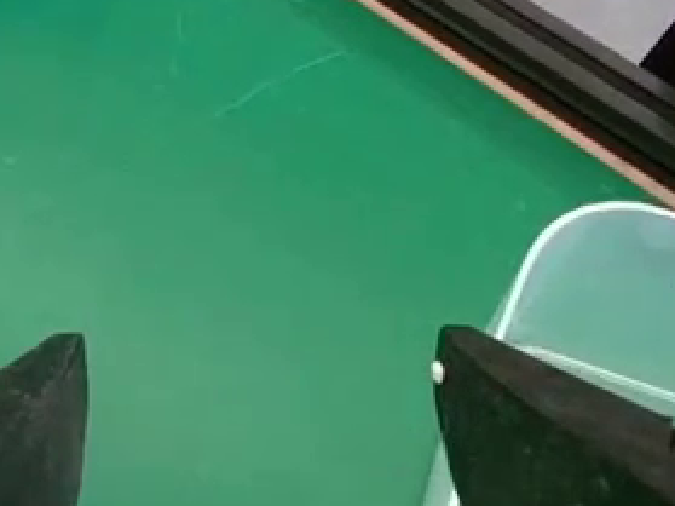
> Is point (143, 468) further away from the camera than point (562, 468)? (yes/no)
yes
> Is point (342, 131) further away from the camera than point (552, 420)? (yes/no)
yes
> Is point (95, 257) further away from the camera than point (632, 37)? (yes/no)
no
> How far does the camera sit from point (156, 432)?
I'd estimate 23.0 cm.
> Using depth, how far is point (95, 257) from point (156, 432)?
6.1 cm
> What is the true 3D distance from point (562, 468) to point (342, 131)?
~20.6 cm
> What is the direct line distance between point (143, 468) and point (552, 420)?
16.9 cm or so.
